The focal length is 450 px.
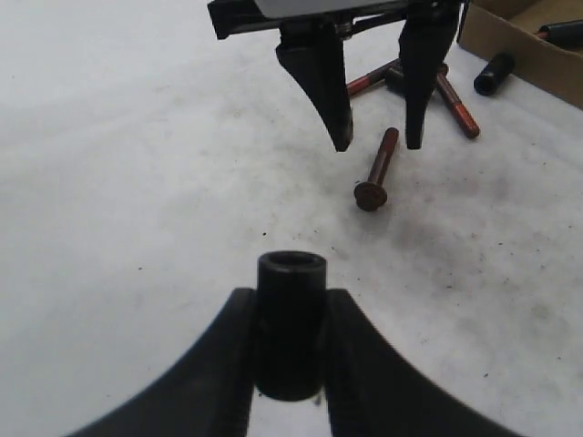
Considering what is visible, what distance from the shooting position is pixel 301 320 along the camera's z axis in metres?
0.107

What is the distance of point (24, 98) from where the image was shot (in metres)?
0.372

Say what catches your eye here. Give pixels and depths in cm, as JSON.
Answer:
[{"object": "black sleeve", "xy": [291, 339], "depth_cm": 10.7}]

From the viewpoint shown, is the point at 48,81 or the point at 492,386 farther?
the point at 48,81

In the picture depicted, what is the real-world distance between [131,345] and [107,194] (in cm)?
11.1

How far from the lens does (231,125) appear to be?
1.114 feet

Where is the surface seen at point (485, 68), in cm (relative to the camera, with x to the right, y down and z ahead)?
(14.8, -9.9, 34.4)

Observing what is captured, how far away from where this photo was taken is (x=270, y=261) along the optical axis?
114 mm

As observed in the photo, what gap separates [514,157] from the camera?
30.4cm

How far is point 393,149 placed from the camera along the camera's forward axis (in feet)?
1.002

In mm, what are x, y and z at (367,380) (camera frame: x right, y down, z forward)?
(13, 31, 76)

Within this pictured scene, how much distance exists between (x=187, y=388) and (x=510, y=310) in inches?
8.42

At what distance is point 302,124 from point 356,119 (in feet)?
0.133

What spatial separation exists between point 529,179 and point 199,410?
285 millimetres

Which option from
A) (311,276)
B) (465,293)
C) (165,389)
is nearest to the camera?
(165,389)

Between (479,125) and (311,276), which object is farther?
(479,125)

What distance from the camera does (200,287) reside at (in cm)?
25.5

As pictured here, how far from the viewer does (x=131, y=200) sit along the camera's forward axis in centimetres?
29.8
